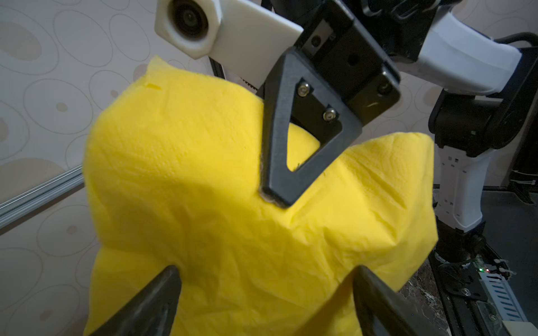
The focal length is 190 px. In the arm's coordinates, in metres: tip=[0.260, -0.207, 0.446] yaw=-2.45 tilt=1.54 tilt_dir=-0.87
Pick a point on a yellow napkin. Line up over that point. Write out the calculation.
Yellow napkin: at (264, 260)
Spot straight below the gripper: (266, 274)
Offset right in the image ≈ 0.002 m
Offset up in the image ≈ -0.003 m
Image right, in the arm's axes = (cos(yaw), sin(yaw)) = (cos(-2.45), sin(-2.45)) = (-0.770, -0.638)
Image up, in the arm's axes = (-sin(yaw), cos(yaw)) = (0.638, -0.770)
Move = offset right × image right + offset up × image up = 0.002 × (-0.770, -0.638) + (-0.003) × (0.638, -0.770) = (-0.003, 0.001) m
Target = tip + move = (0.260, -0.207) + (-0.003, 0.001) = (0.257, -0.206) m
Length of the move = √((-0.003)² + 0.001²) = 0.003 m
Lined up before the move (within 0.02 m)? 0.003 < 0.02, so yes
